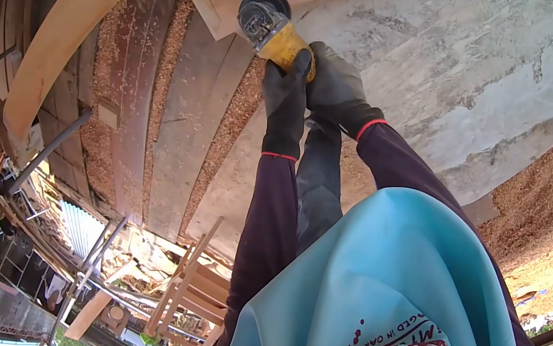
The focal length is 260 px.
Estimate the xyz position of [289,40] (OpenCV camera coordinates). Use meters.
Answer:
(0.015, -0.195, 0.339)

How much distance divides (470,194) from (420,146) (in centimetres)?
23.2

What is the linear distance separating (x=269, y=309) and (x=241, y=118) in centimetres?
99.3

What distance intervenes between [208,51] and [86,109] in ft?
3.247

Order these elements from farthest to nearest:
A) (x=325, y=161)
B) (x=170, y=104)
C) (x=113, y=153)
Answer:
(x=113, y=153) → (x=170, y=104) → (x=325, y=161)

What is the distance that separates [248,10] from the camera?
336 mm

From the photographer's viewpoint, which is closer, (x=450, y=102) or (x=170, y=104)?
(x=450, y=102)

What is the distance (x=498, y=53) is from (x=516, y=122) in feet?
0.567

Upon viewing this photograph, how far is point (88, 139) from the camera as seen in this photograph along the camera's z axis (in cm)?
138.8

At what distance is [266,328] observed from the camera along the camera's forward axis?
0.148m

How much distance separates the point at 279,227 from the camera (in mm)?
335

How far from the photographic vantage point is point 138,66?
3.262ft

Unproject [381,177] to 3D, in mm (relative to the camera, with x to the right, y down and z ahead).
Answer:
(140, 6, 320)

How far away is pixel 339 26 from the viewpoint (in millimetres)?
409

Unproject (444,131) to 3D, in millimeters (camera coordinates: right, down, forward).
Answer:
(367, -94, 467)

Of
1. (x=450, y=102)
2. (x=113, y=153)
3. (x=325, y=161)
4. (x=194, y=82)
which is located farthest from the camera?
(x=113, y=153)

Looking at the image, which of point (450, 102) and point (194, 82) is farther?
point (194, 82)

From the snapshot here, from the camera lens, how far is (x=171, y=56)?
96.1cm

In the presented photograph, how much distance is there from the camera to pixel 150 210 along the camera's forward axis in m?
1.835

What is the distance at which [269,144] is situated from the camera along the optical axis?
37.0cm

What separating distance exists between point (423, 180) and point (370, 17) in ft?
1.032

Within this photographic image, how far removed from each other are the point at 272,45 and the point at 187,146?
1.025 m

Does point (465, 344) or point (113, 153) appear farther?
point (113, 153)
